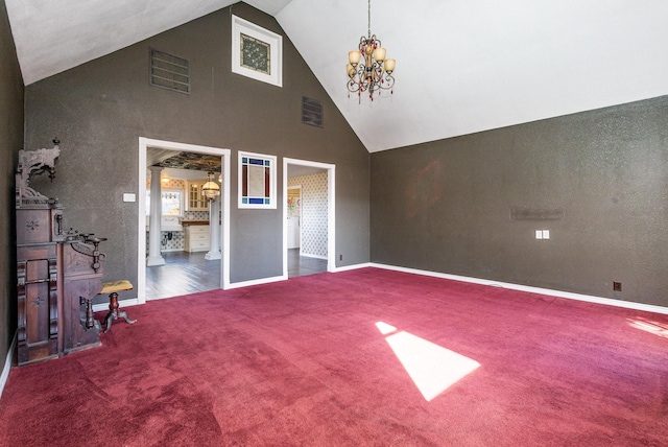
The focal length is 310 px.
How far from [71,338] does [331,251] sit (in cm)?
458

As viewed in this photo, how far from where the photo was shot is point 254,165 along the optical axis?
17.6 feet

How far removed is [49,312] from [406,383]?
301 centimetres

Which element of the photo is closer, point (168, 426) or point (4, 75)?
point (168, 426)

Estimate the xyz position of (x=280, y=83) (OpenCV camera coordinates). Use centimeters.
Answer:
(-100, -262, 570)

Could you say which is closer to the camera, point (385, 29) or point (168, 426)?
point (168, 426)

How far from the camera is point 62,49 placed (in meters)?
3.15

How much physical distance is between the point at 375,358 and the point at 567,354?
5.60 feet

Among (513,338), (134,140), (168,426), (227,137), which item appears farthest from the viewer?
(227,137)

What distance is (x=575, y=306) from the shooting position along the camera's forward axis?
4.16 meters

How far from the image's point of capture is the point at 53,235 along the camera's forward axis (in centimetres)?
269

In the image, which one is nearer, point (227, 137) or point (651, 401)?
point (651, 401)

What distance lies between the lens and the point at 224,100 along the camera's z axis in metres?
4.98

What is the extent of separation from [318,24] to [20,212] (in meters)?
4.92

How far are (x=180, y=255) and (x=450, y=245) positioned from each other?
7.76 metres

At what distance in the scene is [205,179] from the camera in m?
11.2

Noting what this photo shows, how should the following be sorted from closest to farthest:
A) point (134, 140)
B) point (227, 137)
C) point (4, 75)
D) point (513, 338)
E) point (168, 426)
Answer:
point (168, 426) < point (4, 75) < point (513, 338) < point (134, 140) < point (227, 137)

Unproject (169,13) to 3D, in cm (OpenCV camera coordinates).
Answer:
(-208, -267, 388)

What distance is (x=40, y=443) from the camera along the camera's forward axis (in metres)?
1.61

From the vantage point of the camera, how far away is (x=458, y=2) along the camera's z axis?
3.97m

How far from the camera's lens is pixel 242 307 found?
13.3ft

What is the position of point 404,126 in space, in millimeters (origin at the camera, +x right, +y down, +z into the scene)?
(1437, -1970, 6238)

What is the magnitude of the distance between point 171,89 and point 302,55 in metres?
2.67
